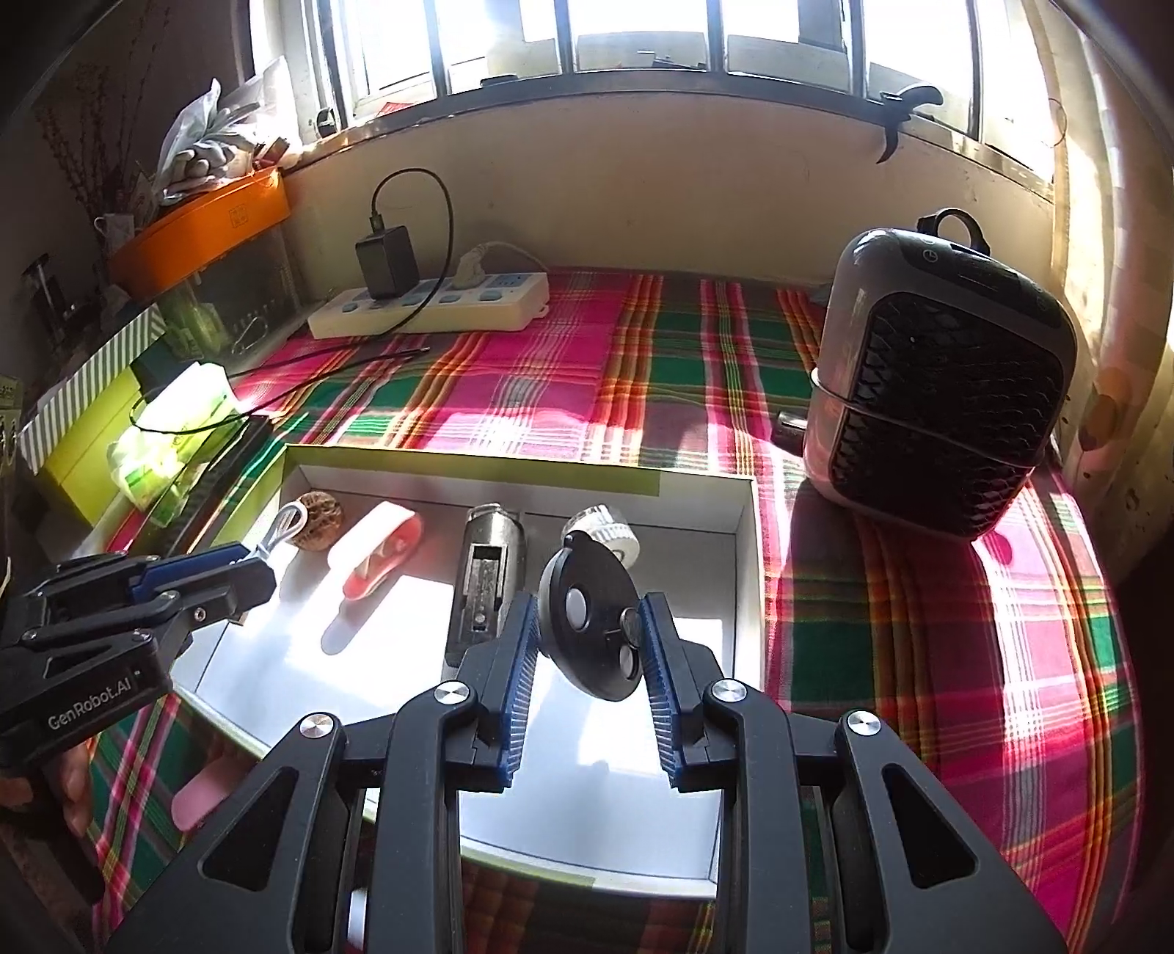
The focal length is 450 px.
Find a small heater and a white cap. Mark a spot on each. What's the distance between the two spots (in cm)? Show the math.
Small heater: at (947, 359), depth ~ 12.0 cm
White cap: at (605, 525), depth ~ 16.8 cm
Offset in the image plane ~ 13.9 cm
Depth offset = 16.8 - 12.0 = 4.8 cm
Distance = sqrt(offset in the image plane**2 + depth offset**2) = sqrt(13.9**2 + 4.8**2) = 14.7 cm
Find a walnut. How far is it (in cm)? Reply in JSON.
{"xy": [323, 528], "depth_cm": 19.2}
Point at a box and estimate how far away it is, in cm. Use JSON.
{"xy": [593, 813], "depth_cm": 12.1}
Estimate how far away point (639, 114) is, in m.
0.308
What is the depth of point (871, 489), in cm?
17.3
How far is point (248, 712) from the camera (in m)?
0.143
